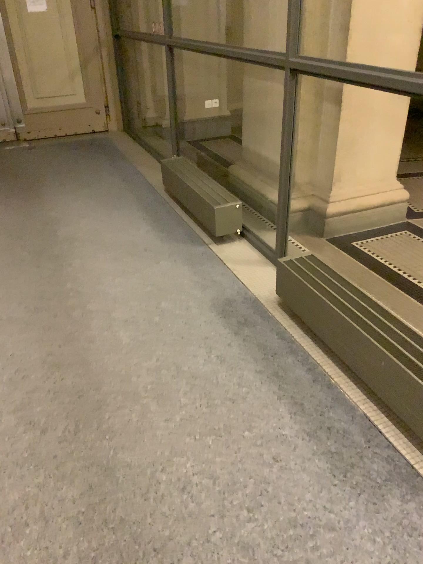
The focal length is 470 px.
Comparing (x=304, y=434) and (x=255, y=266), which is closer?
(x=304, y=434)

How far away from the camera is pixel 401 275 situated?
2717 millimetres

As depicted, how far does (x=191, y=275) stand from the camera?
283cm

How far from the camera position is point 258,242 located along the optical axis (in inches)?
119

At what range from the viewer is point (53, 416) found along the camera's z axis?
1862 mm

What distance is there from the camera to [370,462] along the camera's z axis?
163cm

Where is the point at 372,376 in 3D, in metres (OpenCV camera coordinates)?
(0.64, 0.40, 1.83)

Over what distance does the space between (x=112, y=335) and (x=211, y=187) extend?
147 centimetres

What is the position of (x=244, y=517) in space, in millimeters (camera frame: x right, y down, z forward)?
(107, 764, 1475)

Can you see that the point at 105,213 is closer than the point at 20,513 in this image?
No

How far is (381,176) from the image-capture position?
330 cm

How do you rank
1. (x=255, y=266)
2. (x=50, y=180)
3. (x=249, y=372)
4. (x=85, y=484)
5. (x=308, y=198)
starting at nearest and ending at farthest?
1. (x=85, y=484)
2. (x=249, y=372)
3. (x=255, y=266)
4. (x=308, y=198)
5. (x=50, y=180)

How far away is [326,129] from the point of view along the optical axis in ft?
10.3

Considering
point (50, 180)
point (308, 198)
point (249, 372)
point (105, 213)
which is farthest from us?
point (50, 180)

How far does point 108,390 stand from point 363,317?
111cm

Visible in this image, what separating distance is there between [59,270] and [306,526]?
2090 millimetres

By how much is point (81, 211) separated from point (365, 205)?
219 centimetres

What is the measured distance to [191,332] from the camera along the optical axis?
7.63 feet

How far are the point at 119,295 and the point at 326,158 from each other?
5.58ft

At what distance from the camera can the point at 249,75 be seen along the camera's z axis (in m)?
3.18

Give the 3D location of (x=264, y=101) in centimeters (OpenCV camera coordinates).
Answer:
(37, -121, 322)

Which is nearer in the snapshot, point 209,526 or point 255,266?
point 209,526

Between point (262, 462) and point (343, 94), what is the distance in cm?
229
